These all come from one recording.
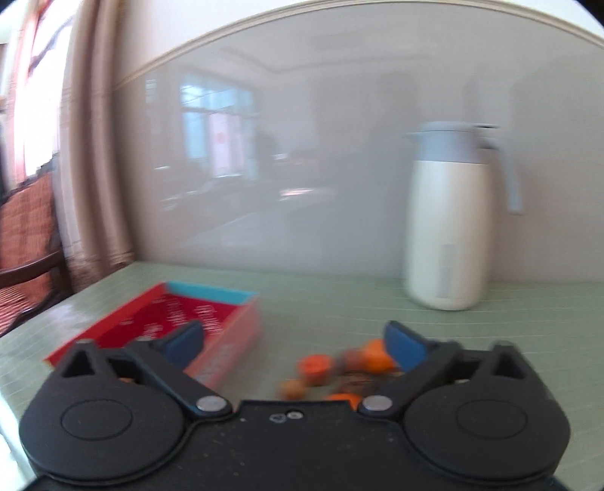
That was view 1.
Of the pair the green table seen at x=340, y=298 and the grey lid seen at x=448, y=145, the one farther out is the green table.
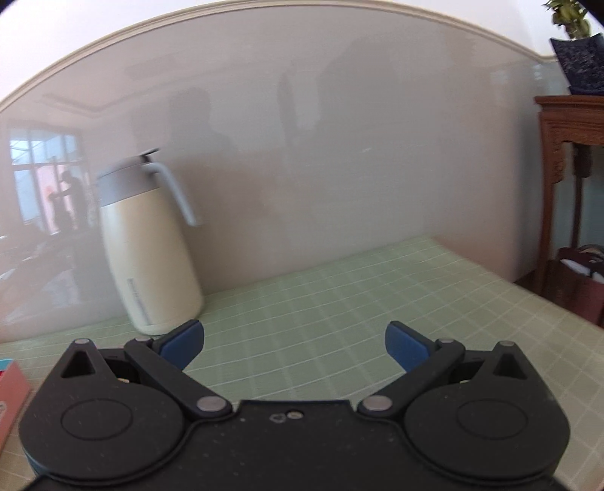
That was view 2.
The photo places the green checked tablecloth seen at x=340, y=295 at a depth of 16 in.
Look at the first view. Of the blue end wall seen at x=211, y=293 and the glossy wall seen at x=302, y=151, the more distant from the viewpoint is the glossy wall.
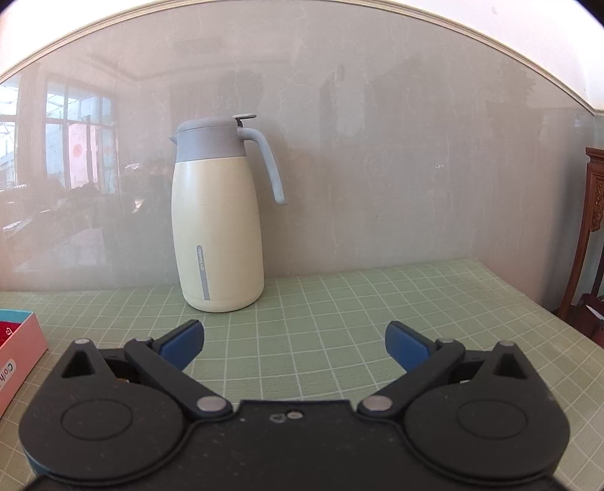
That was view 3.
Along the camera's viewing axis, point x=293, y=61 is 16 in out.
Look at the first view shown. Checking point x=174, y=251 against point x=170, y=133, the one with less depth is point x=170, y=133.
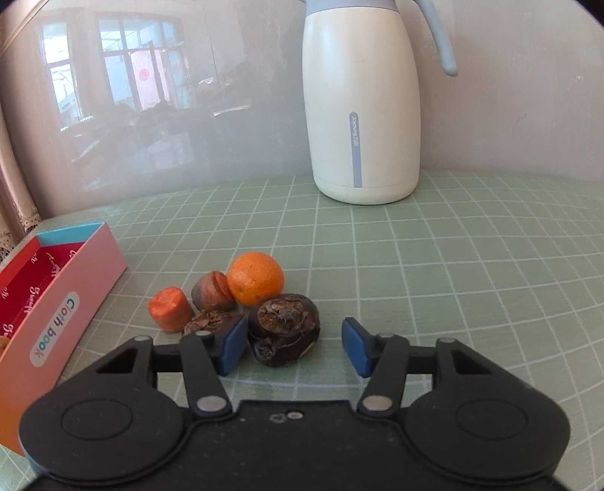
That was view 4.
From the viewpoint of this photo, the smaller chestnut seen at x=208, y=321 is 6 in away.
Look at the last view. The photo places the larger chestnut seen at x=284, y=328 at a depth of 6 in.
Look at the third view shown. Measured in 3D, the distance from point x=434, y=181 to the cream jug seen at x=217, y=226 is 17 in.
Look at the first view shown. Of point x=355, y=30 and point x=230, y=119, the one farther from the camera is point x=230, y=119.
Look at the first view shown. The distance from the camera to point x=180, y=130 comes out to 23 in.
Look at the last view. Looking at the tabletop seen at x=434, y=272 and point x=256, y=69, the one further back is point x=256, y=69.
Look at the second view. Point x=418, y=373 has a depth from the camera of 3 in.
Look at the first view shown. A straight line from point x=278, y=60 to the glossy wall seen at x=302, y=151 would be 8 in long.
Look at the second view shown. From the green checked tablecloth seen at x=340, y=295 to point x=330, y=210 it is 7 in.
